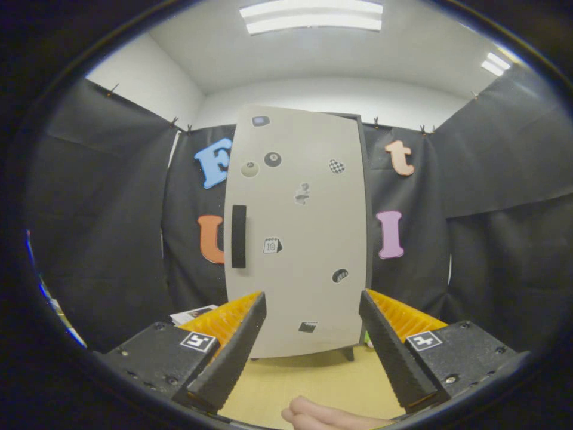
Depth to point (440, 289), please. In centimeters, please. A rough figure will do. 88
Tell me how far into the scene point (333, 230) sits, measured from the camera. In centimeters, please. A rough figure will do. 45
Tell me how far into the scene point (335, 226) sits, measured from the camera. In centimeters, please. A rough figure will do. 45
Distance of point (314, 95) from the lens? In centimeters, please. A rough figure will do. 143
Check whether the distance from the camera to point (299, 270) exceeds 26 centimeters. Yes
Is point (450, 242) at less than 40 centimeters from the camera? No
